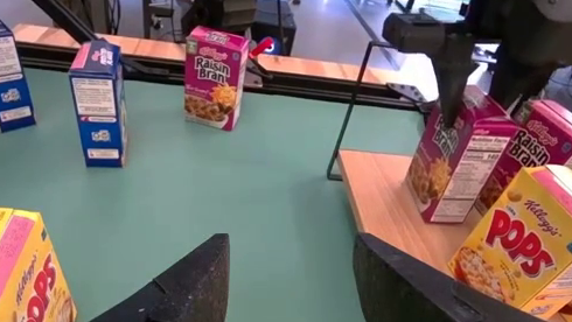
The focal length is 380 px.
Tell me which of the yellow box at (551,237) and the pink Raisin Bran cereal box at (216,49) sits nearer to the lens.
the yellow box
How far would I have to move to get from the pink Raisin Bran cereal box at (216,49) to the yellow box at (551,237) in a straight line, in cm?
39.5 centimeters
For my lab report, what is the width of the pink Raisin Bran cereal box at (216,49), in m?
0.078 meters
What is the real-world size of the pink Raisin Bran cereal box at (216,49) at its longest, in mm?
126 millimeters
